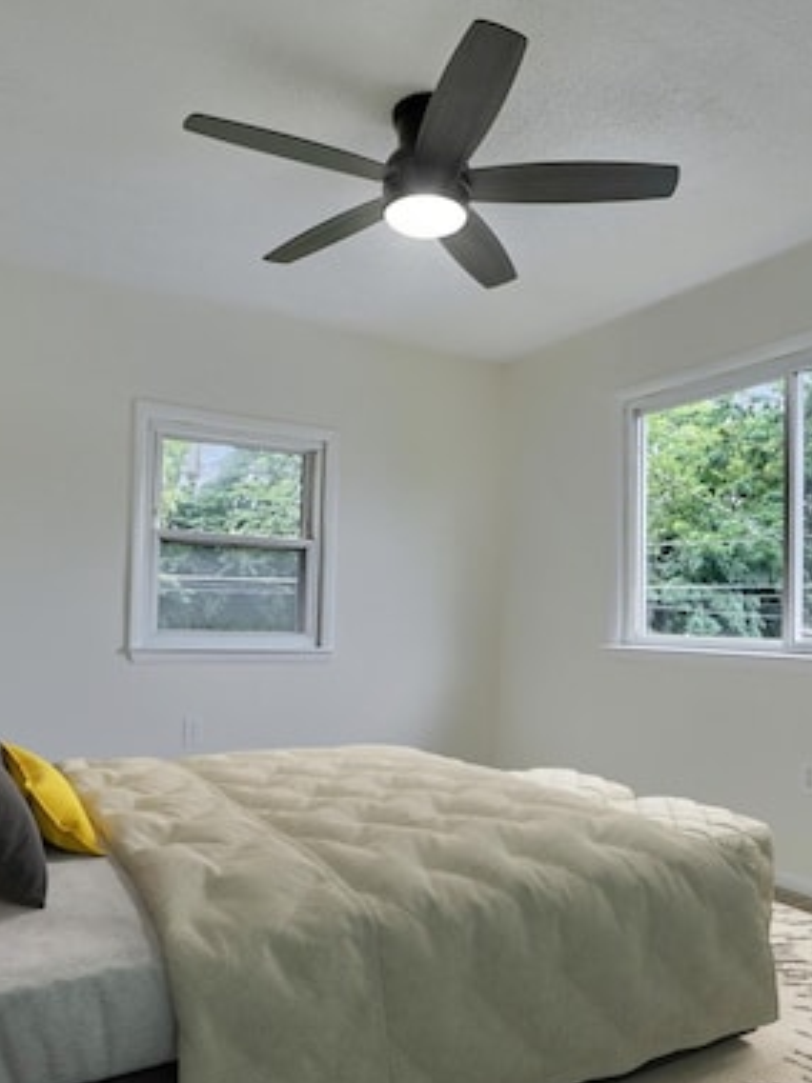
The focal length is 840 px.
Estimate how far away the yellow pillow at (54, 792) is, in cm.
187.7
